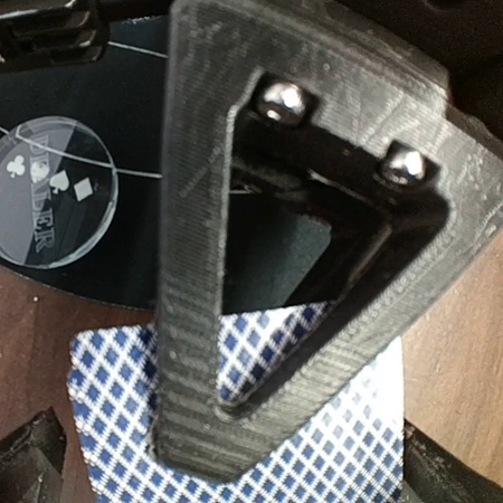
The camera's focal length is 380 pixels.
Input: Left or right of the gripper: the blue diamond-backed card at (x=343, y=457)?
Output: right
